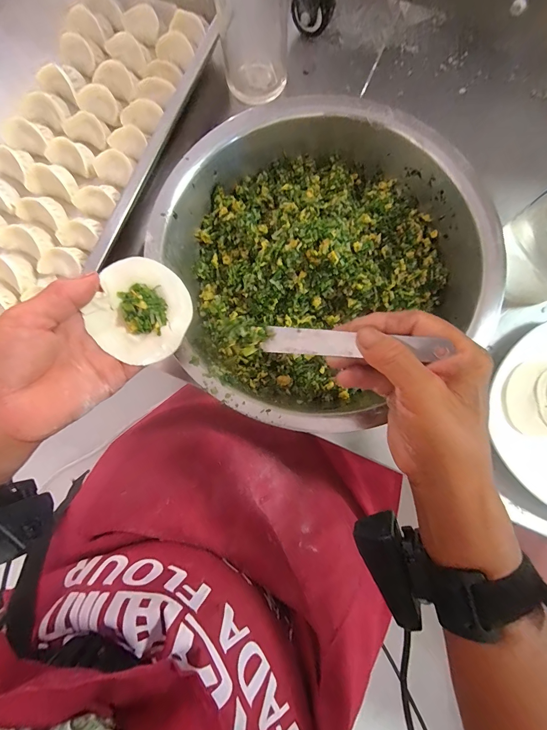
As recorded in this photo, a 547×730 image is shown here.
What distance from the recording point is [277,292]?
0.276 meters

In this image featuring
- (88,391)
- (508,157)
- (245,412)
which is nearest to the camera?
(88,391)

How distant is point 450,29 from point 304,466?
553 millimetres

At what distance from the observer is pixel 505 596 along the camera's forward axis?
0.560 feet

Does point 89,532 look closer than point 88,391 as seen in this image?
No

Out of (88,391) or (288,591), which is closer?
(88,391)

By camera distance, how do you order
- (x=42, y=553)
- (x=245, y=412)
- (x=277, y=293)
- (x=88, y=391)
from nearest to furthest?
(x=88, y=391), (x=245, y=412), (x=277, y=293), (x=42, y=553)

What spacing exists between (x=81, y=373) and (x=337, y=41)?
48.3cm

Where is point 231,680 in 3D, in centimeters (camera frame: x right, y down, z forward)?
(-2.9, 21.8, 22.7)

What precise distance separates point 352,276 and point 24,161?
1.296 feet

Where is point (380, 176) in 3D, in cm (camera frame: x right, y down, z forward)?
(10.4, -18.5, 32.1)

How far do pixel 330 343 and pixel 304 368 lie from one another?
8.7 cm

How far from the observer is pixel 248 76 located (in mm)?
392

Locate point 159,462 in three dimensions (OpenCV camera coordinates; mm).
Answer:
(-128, 110, 368)

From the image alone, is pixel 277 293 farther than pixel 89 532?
No

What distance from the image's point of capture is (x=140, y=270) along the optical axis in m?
0.233

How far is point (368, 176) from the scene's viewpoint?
0.328 m

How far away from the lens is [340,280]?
0.928 ft

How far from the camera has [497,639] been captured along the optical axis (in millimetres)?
171

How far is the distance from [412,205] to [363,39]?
254mm

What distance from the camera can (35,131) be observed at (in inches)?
14.55

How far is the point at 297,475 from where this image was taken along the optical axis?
1.334 feet
